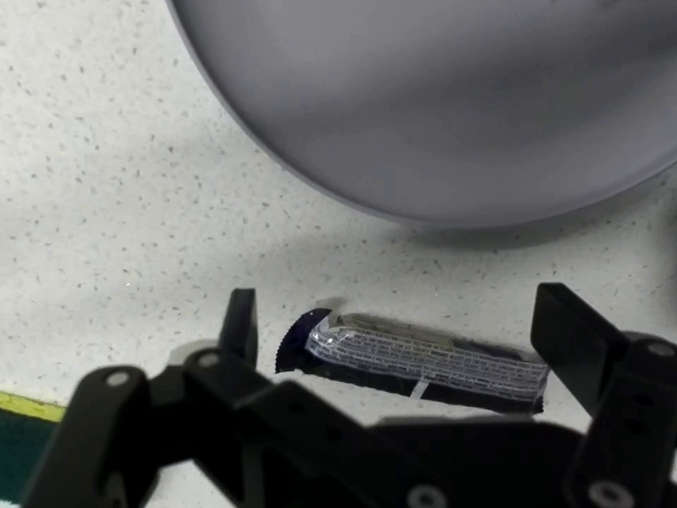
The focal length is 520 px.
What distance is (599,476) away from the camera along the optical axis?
0.252ft

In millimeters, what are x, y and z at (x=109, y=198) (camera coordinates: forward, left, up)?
(234, 107, 26)

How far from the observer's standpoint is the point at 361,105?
0.22 metres

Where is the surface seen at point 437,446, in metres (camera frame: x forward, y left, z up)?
(0.093, -0.017, -0.034)

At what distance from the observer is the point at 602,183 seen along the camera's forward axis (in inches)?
9.42

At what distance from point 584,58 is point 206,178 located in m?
0.17

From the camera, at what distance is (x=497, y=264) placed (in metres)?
0.27

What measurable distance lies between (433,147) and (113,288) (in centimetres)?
17.2

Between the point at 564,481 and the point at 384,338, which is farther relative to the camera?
the point at 384,338

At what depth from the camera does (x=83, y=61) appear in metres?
0.21

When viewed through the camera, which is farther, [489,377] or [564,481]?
[489,377]

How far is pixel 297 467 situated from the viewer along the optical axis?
0.274ft

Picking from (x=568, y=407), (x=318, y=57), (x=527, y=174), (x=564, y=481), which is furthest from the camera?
(x=568, y=407)

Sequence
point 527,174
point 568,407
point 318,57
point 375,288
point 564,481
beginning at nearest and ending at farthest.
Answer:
point 564,481
point 318,57
point 527,174
point 375,288
point 568,407

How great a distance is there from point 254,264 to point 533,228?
13.9 centimetres

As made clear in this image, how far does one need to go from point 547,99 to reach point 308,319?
15.3 cm

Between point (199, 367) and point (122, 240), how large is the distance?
15.6 centimetres

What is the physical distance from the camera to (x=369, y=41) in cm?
21.2

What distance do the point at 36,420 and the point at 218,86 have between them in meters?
0.21

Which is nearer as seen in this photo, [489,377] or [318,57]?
[318,57]

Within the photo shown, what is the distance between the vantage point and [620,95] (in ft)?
0.75

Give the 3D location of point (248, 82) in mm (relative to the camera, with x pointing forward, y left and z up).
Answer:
(210, 37, 71)

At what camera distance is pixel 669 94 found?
22.9 cm
